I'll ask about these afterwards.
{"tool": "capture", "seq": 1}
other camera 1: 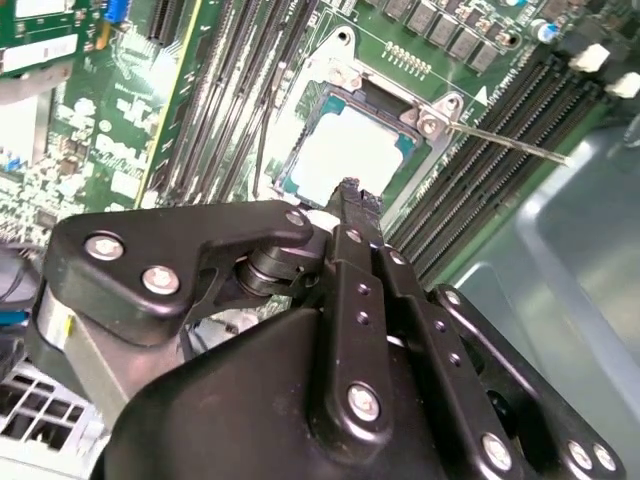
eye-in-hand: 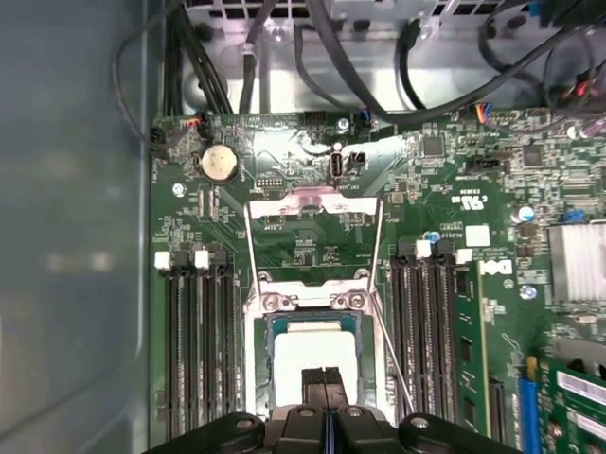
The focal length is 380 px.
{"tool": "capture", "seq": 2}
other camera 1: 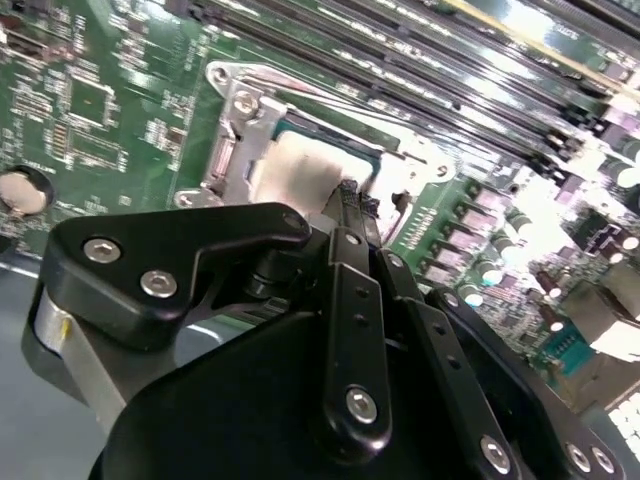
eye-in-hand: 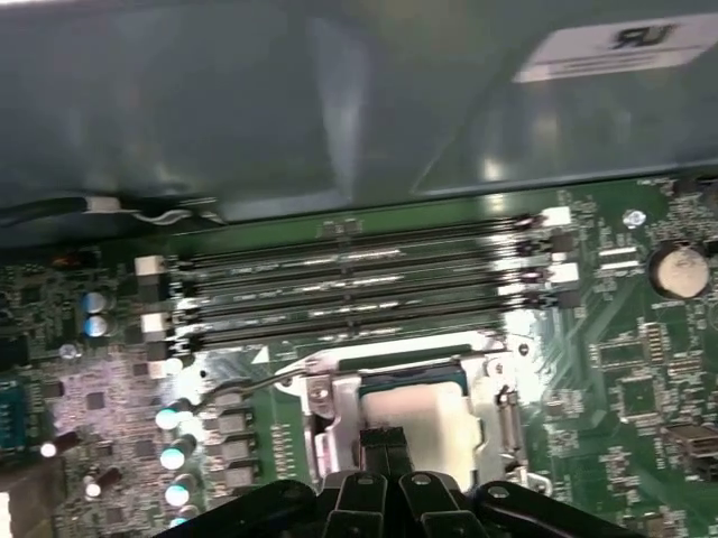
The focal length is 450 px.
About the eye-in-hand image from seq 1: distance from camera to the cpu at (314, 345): 19.8 centimetres
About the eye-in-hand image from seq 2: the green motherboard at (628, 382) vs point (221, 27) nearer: point (221, 27)
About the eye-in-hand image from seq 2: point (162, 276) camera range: 15.8 centimetres
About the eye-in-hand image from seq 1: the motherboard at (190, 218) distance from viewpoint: 21.2 centimetres
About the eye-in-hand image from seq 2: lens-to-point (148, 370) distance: 17.2 centimetres
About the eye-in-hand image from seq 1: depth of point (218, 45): 23.9 centimetres
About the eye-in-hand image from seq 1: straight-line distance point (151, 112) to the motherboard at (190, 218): 6.8 centimetres
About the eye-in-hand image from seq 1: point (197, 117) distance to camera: 19.8 centimetres
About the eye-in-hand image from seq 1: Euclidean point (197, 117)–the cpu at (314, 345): 13.6 centimetres
